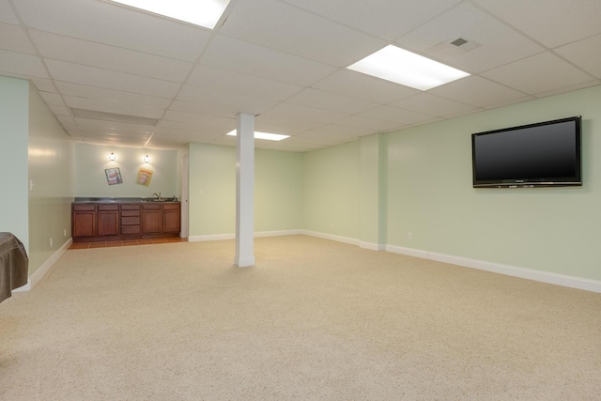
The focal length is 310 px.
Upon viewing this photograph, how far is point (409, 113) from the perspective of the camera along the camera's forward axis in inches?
187

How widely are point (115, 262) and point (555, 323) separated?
567cm

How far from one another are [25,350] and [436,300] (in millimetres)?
3526

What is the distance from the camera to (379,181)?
6230mm

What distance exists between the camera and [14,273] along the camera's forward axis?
1.90 meters

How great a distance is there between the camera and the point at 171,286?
146 inches

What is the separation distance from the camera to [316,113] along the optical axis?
4.73 metres

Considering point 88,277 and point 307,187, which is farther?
point 307,187

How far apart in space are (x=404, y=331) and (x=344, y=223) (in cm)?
494

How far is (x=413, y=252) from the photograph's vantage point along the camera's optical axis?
5664 millimetres

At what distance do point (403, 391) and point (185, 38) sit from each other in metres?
2.95

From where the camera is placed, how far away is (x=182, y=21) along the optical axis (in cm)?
231

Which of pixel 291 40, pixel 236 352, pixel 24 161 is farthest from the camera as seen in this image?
pixel 24 161

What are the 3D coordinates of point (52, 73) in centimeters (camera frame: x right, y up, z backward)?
(-261, 133, -327)

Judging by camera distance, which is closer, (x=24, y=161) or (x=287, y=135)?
(x=24, y=161)

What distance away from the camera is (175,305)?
3.08 meters

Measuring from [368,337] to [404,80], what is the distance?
2.73 m

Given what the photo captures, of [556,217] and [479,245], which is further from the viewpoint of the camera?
[479,245]

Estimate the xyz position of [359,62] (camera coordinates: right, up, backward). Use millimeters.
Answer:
(575, 1352, -3049)

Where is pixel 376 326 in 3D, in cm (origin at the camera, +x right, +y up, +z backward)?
(64, -106, -262)

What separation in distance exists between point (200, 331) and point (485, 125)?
4660mm

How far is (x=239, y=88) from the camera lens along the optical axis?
370 centimetres

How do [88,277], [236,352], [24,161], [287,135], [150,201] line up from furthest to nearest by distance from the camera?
1. [150,201]
2. [287,135]
3. [88,277]
4. [24,161]
5. [236,352]
